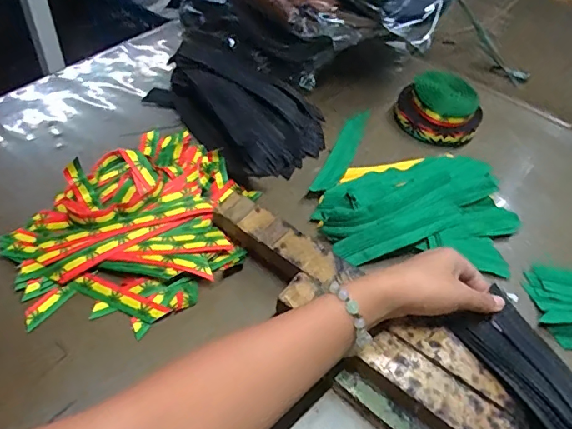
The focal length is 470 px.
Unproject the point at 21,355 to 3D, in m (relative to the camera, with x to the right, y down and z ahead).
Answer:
(-0.231, 0.123, 0.405)

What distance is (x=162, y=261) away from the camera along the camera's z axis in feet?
1.507

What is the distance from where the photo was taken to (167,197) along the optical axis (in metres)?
0.503

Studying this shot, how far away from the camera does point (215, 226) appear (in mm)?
495

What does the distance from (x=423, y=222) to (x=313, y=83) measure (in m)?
0.291

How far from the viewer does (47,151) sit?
23.32 inches

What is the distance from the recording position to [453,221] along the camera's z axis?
529 mm

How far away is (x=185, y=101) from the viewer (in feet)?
2.074

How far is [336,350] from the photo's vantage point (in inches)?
13.73

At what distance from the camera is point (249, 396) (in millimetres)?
306

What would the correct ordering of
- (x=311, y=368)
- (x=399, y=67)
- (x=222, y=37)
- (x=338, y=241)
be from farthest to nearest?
(x=399, y=67) > (x=222, y=37) > (x=338, y=241) > (x=311, y=368)

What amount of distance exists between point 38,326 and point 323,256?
0.269 metres

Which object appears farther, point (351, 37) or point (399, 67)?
point (399, 67)

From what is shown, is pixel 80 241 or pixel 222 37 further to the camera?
pixel 222 37

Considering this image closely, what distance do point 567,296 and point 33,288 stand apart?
20.76 inches

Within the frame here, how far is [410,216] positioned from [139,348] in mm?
305

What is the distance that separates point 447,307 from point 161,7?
6.443 ft

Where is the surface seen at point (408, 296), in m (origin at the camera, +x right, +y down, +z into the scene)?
(0.095, 0.064, 0.369)

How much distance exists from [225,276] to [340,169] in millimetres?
210

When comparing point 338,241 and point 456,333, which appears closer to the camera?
point 456,333

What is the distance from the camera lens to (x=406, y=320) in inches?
16.13

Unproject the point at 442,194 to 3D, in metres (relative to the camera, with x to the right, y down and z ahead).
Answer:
(0.176, -0.022, 0.538)

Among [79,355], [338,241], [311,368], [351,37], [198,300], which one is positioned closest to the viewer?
[311,368]
